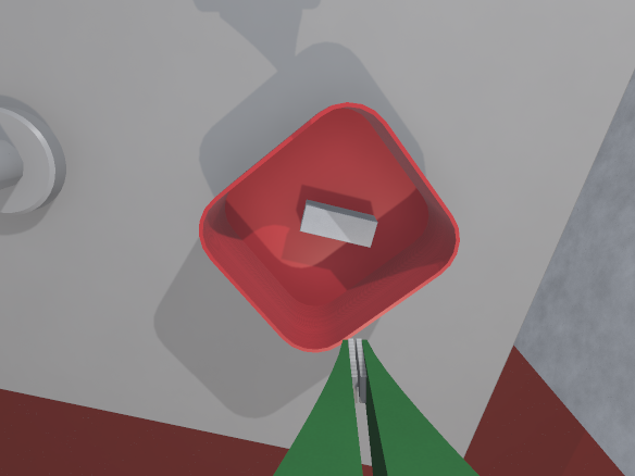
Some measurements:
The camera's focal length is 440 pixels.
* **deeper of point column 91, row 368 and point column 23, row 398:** point column 23, row 398
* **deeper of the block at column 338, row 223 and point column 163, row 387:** point column 163, row 387
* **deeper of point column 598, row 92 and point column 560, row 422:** point column 560, row 422
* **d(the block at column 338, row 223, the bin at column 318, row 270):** 61 millimeters
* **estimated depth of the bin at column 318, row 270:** 415 millimeters
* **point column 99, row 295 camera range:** 424 millimeters
